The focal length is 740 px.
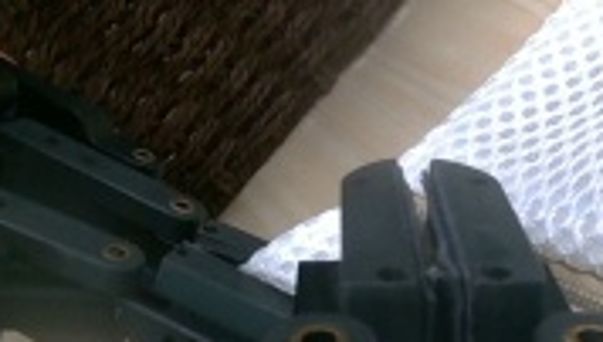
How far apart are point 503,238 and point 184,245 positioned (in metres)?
0.07

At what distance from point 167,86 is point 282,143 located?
5.4cm

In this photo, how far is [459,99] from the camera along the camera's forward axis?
244 mm

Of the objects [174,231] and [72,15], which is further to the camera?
[72,15]

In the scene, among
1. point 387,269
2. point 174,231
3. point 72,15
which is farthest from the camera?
point 72,15

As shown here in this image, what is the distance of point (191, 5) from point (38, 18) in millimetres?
48

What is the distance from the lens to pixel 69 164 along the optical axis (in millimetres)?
157

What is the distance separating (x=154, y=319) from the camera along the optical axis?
129mm

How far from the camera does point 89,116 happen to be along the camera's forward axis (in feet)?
0.58

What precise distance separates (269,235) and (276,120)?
0.146 feet

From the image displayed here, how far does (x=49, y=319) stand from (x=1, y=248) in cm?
1.5

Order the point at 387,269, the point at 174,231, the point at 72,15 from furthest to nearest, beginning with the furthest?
the point at 72,15 > the point at 174,231 > the point at 387,269

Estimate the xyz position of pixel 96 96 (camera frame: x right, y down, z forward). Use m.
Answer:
(-0.067, -0.024, 0.247)

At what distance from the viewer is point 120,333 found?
0.435 feet

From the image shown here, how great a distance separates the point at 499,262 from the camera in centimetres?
7.5

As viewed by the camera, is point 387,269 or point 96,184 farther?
point 96,184

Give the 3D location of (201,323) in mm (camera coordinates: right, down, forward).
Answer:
(-17, 27, 130)

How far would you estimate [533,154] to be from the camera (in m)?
0.11

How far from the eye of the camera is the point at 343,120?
27.5cm

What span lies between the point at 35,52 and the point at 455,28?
0.14m

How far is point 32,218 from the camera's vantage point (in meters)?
0.13

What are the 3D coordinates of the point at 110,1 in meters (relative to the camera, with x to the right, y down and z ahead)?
(-0.058, -0.052, 0.232)

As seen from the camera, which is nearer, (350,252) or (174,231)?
(350,252)
